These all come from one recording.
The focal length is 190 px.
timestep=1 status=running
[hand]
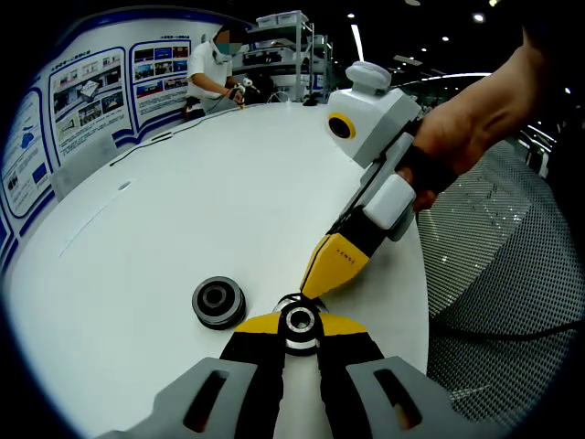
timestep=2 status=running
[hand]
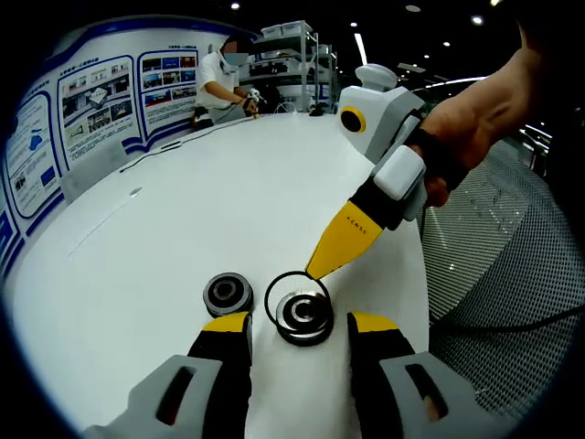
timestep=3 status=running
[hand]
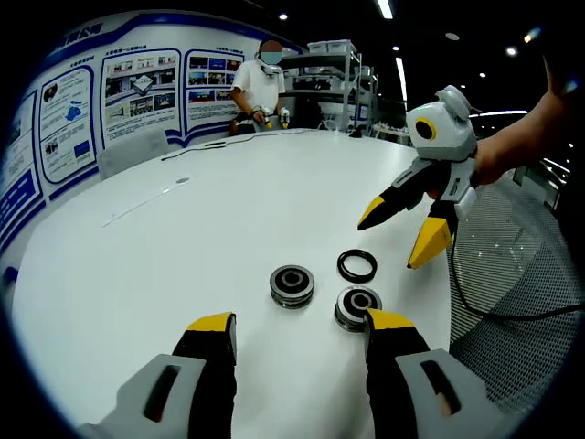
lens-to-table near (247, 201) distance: 34.5 cm
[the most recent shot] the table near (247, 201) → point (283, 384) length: 29.8 cm
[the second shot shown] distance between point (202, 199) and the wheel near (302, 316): 26.3 cm
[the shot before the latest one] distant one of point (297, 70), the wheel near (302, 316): point (297, 70)
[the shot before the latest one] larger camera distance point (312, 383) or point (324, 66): point (324, 66)
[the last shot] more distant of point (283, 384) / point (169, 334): point (169, 334)
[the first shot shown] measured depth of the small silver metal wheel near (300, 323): 12.6 cm
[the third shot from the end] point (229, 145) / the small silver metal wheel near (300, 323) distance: 46.8 cm
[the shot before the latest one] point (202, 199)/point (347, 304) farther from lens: point (202, 199)
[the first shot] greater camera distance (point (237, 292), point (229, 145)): point (229, 145)
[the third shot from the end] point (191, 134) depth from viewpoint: 62.7 cm
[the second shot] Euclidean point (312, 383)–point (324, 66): 384.8 cm
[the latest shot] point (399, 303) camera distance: 16.8 cm
